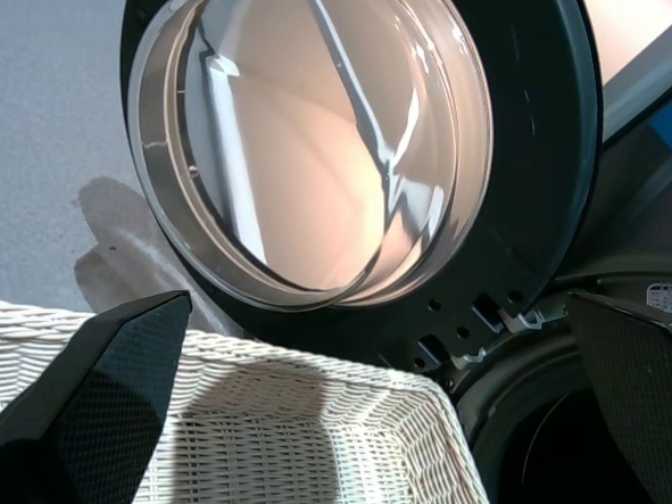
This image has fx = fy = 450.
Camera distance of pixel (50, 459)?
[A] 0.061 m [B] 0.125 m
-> A
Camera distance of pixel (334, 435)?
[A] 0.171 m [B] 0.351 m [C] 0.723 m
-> B
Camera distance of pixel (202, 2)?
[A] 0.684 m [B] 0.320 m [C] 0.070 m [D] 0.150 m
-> B
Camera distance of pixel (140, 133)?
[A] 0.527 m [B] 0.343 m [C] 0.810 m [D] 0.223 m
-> B
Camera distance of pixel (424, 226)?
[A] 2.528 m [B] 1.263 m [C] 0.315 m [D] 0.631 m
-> C
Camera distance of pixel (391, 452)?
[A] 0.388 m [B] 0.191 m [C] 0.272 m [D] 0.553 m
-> A
